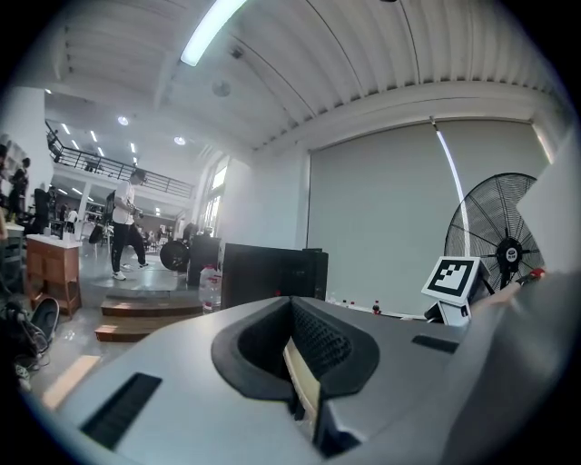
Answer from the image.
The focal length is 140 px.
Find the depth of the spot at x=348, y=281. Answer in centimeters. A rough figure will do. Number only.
155

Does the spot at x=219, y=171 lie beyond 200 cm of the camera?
yes

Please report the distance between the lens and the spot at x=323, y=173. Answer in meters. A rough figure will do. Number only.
2.01

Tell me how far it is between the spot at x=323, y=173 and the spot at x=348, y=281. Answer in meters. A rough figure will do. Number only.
1.60

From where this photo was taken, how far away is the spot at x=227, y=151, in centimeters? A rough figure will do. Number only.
239

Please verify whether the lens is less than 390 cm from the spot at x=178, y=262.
yes

